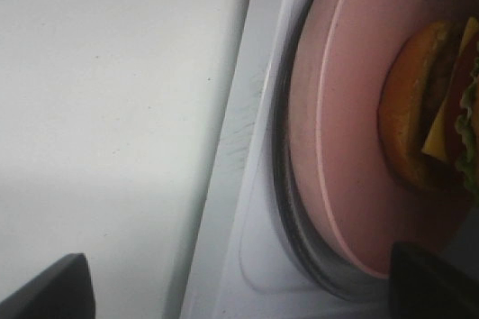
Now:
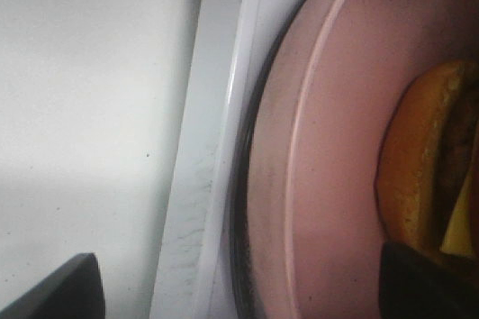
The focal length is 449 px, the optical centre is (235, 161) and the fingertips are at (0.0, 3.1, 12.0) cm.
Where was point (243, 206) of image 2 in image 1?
[285, 103]
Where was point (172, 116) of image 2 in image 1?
[228, 52]
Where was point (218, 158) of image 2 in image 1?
[267, 73]
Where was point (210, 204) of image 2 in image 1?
[260, 105]
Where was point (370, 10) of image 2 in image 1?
out of view
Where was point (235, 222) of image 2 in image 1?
[276, 121]
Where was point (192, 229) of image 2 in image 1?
[245, 124]
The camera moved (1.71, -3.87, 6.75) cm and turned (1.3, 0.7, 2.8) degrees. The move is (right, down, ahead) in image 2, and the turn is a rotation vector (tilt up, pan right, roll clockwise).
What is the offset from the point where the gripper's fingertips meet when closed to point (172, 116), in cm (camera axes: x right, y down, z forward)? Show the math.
In image 1: (228, 52)
Lens distortion: small
Corrected for the turn = (228, 52) rotated by (-1.3, -0.7, -2.8) degrees = (218, 63)
Shift in y = 63 - 116 = -53 px
Pixels from centre = 63 - 161 = -98 px
Depth = (focal length · move down - pixels from centre · move ahead) / shift = (449 · (-3.87) - (-98) · 6.75) / (-53) = (-1737.63 - (-661.5)) / (-53) = -1076.13 / (-53) = 20.3 cm
Right of the camera = (x - centre x) · depth / focal length = (172 - 235) · 20.3 / 449 = -2.8 cm
Down from the camera = (y - centre y) · depth / focal length = (116 - 161) · 20.3 / 449 = -2.0 cm
From the fingertips = (right, down, depth) - fingertips = (-2.8, -2.0, 20.3) - (0.0, 3.1, 12.0) = (-2.8, -5.1, 8.3) cm
Would the fingertips close on that exact spot? no
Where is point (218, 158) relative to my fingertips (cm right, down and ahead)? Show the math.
In image 1: (267, 73)
Lens distortion: small
Corrected for the turn = (267, 73) rotated by (-1.3, -0.7, -2.8) degrees = (257, 82)
Shift in y = 82 - 158 = -76 px
Pixels from centre = 82 - 161 = -79 px
Depth = (focal length · move down - pixels from centre · move ahead) / shift = (449 · (-3.87) - (-79) · 6.75) / (-76) = (-1737.63 - (-533.25)) / (-76) = -1204.38 / (-76) = 15.8 cm
Right of the camera = (x - centre x) · depth / focal length = (218 - 235) · 15.8 / 449 = -0.6 cm
Down from the camera = (y - centre y) · depth / focal length = (158 - 161) · 15.8 / 449 = -0.1 cm
From the fingertips = (right, down, depth) - fingertips = (-0.6, -0.1, 15.8) - (0.0, 3.1, 12.0) = (-0.6, -3.2, 3.8) cm
Would the fingertips close on that exact spot? no
